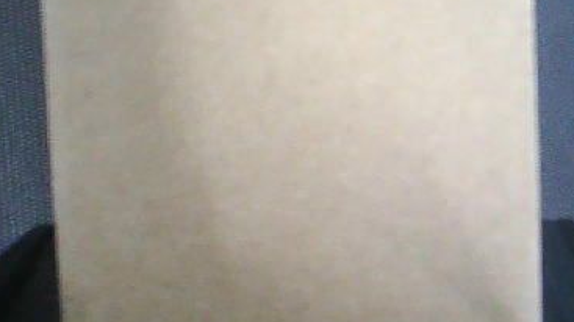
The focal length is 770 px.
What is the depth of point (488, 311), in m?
0.077
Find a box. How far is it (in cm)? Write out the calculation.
Location: (279, 55)
Edge pixels: (49, 93), (534, 77)
Size in pixels = sqrt((534 - 49)^2 + (93 - 77)^2) = 485 px
True size: about 4.9 cm
Distance from the camera = focal length * true size / size in pixels = 770 * 4.9 / 485 = 7.8 cm
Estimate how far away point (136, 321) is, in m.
0.077
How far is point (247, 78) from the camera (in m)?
0.078
